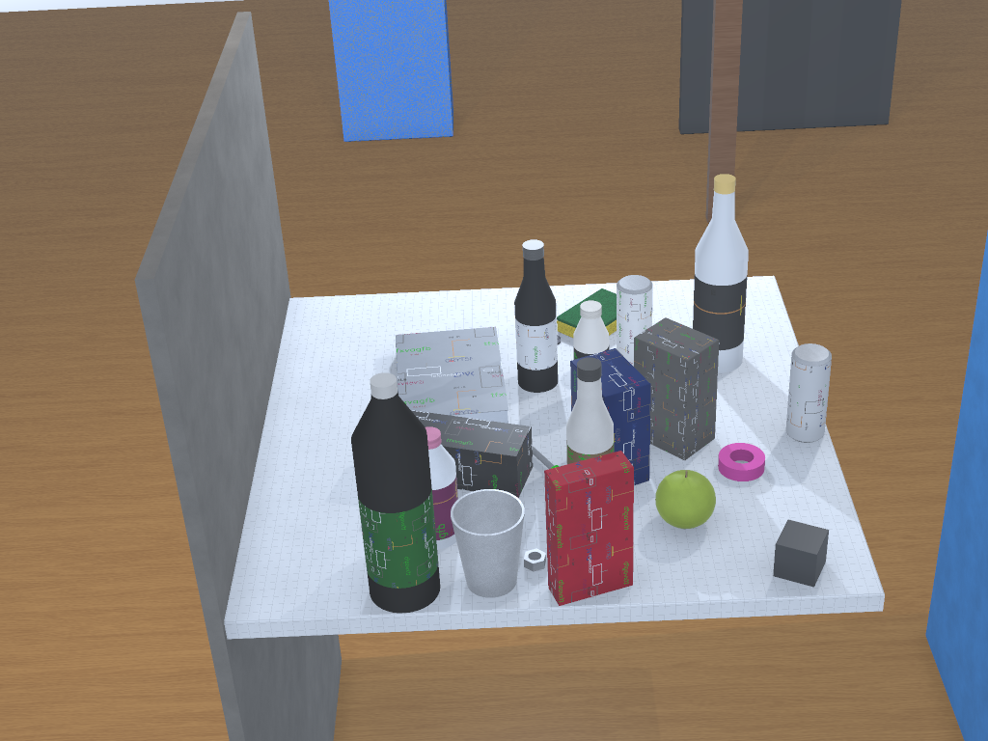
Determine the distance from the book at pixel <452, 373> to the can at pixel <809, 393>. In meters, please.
Looks like 0.5 metres.
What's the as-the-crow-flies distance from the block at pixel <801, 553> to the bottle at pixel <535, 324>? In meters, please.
Straight line: 0.5 metres.
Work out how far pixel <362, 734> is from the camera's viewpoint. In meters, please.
I'd say 2.8 metres.
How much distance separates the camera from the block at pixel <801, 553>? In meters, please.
Depth: 1.8 metres.
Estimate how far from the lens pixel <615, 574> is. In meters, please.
Roughly 1.8 metres from the viewpoint.
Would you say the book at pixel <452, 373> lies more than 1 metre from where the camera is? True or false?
True
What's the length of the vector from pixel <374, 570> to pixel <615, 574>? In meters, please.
I get 0.3 metres.
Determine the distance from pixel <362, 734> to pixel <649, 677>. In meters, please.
Estimated: 0.6 metres.
